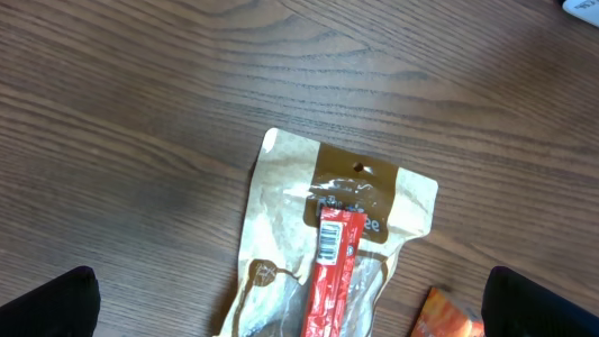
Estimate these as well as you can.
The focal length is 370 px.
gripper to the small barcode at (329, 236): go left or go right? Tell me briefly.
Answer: The small barcode at (329, 236) is positioned to the gripper's right.
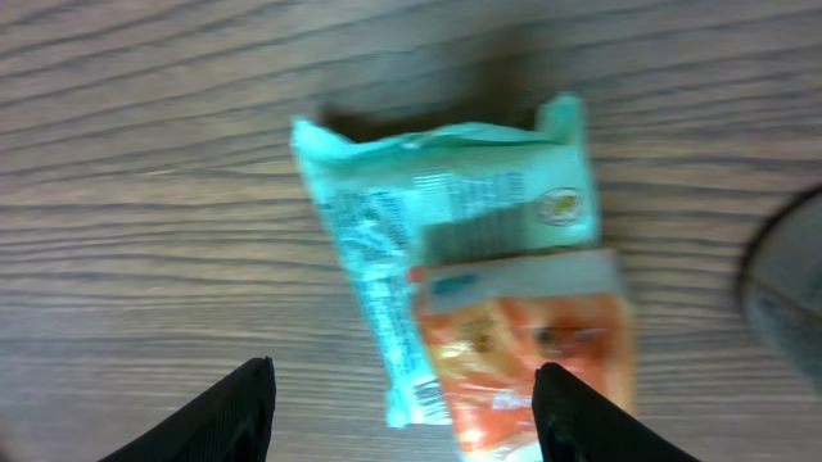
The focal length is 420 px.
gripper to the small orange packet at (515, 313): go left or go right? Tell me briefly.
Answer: The small orange packet at (515, 313) is positioned to the gripper's right.
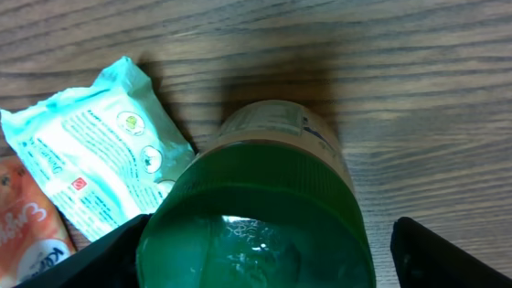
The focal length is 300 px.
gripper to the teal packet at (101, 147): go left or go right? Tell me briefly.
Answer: The teal packet at (101, 147) is positioned to the gripper's left.
